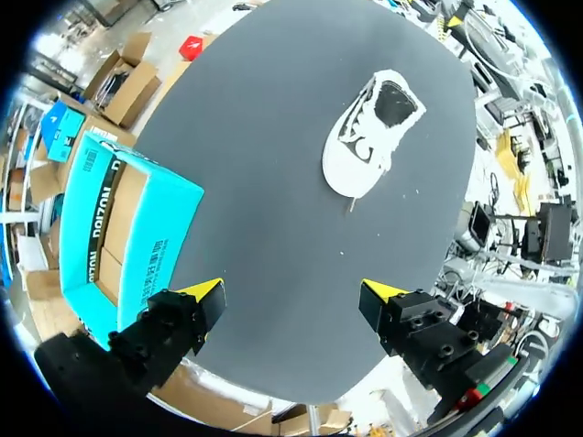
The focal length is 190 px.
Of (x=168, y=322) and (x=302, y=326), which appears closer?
(x=168, y=322)

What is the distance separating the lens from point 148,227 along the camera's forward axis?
182mm

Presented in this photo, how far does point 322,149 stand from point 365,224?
0.142m

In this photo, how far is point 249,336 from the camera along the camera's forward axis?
305 mm

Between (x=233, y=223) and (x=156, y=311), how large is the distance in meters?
0.237

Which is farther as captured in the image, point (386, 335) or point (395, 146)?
point (395, 146)

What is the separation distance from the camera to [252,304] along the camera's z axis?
30.3 cm

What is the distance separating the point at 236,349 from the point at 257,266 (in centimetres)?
18.8

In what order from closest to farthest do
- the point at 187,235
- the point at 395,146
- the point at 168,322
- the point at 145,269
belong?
the point at 168,322
the point at 145,269
the point at 395,146
the point at 187,235

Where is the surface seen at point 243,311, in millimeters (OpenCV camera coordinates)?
(-84, 161, 303)

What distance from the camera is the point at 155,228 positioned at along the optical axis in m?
0.197

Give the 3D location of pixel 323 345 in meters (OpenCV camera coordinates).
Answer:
(0.059, 0.243, 0.308)

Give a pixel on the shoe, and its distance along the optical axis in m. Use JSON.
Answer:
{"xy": [373, 136], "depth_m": 0.226}

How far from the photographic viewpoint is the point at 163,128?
11.51 inches

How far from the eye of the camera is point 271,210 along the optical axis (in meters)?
0.299

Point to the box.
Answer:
(118, 233)

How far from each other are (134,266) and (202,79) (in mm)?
364

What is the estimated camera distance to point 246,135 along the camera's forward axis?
0.296m

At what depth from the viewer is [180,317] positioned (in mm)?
69
